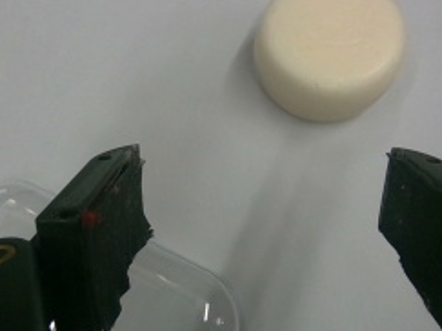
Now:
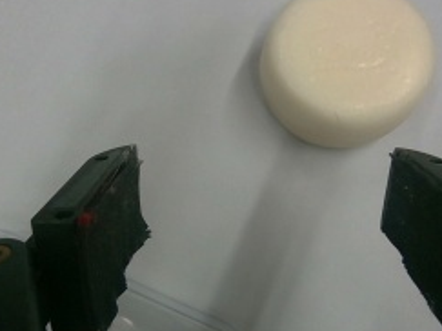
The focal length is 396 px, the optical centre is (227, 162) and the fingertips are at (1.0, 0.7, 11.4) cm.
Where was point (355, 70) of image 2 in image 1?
[336, 47]
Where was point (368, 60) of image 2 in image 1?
[347, 40]
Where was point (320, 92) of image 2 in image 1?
[304, 65]
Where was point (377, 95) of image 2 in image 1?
[355, 69]
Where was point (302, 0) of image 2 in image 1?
out of view
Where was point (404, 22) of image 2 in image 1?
[379, 8]
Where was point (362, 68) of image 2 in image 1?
[342, 46]
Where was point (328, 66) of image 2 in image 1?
[312, 44]
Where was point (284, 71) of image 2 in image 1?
[273, 48]
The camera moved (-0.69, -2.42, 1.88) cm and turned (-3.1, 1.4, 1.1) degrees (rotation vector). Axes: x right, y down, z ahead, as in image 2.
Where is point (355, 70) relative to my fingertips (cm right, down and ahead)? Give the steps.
In image 1: (336, 47)
Lens distortion: small
Corrected for the turn = (336, 47) rotated by (3.1, -1.4, -1.1) degrees = (325, 22)
Shift in y = 22 - 70 = -48 px
Pixels from centre = 22 - 162 = -140 px
Depth = (focal length · move down - pixels from centre · move ahead) / shift = (396 · (-2.42) - (-140) · 1.88) / (-48) = (-958.32 - (-263.2)) / (-48) = -695.12 / (-48) = 14.5 cm
Right of the camera = (x - centre x) · depth / focal length = (355 - 227) · 14.5 / 396 = 4.7 cm
Down from the camera = (y - centre y) · depth / focal length = (70 - 162) · 14.5 / 396 = -3.4 cm
Offset = (right, down, depth) - fingertips = (4.7, -3.4, 14.5) - (1.0, 0.7, 11.4) = (3.7, -4.1, 3.1) cm
Between the fingers? no
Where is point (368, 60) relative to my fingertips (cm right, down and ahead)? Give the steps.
In image 1: (347, 40)
Lens distortion: small
Corrected for the turn = (347, 40) rotated by (3.1, -1.4, -1.1) degrees = (336, 15)
Shift in y = 15 - 60 = -45 px
Pixels from centre = 15 - 162 = -147 px
Depth = (focal length · move down - pixels from centre · move ahead) / shift = (396 · (-2.42) - (-147) · 1.88) / (-45) = (-958.32 - (-276.36)) / (-45) = -681.96 / (-45) = 15.2 cm
Right of the camera = (x - centre x) · depth / focal length = (368 - 227) · 15.2 / 396 = 5.4 cm
Down from the camera = (y - centre y) · depth / focal length = (60 - 162) · 15.2 / 396 = -3.9 cm
Offset = (right, down, depth) - fingertips = (5.4, -3.9, 15.2) - (1.0, 0.7, 11.4) = (4.4, -4.6, 3.8) cm
Between the fingers? no
